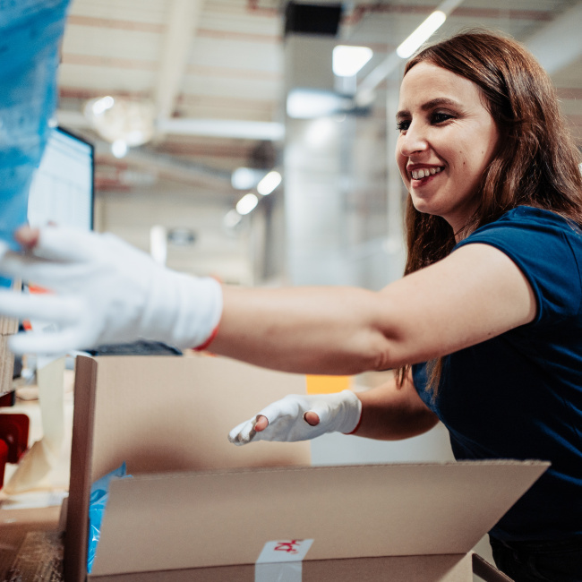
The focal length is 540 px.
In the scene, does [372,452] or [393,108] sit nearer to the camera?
[372,452]

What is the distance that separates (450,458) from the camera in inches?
51.8

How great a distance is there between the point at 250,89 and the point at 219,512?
7.80 meters

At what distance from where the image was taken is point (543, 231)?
0.71 m

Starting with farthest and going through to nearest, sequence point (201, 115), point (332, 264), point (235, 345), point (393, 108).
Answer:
point (201, 115)
point (332, 264)
point (393, 108)
point (235, 345)

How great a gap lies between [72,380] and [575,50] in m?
2.83

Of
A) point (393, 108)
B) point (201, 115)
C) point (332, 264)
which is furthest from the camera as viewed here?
point (201, 115)

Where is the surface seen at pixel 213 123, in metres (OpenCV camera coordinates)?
(-1.13, -2.46, 7.91)

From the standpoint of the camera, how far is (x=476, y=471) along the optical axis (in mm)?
607

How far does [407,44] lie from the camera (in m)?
4.52

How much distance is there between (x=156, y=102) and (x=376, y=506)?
7895 millimetres

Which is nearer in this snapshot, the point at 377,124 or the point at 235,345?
the point at 235,345

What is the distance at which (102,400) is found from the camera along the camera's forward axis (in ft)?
3.15

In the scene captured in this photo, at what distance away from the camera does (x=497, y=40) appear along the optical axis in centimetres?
97

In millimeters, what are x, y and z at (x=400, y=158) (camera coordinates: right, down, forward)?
(214, -258, 1054)

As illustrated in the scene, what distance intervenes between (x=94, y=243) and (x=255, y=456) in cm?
73

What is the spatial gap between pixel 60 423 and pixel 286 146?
5.03 metres

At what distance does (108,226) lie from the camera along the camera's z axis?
39.1ft

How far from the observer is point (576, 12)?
286cm

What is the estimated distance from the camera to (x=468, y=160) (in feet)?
3.03

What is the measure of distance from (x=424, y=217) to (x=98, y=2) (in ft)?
17.6

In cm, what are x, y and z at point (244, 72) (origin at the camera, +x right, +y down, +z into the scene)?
(-61, -288, 710)

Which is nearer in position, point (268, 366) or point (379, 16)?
point (268, 366)
